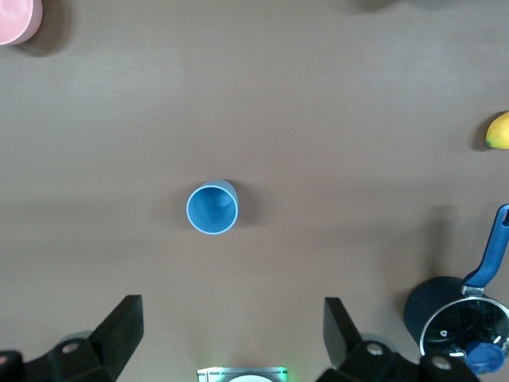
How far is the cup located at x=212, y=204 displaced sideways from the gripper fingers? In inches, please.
2.6 in left.

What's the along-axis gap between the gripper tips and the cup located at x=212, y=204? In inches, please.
16.2 in.

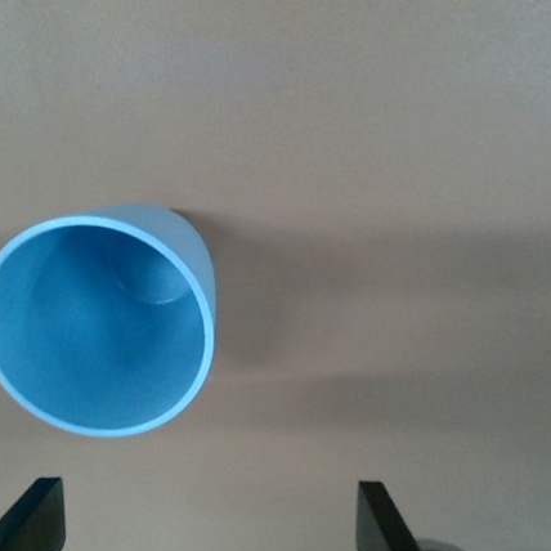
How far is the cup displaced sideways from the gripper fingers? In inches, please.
2.4 in left.

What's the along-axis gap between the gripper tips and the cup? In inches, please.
3.4 in.

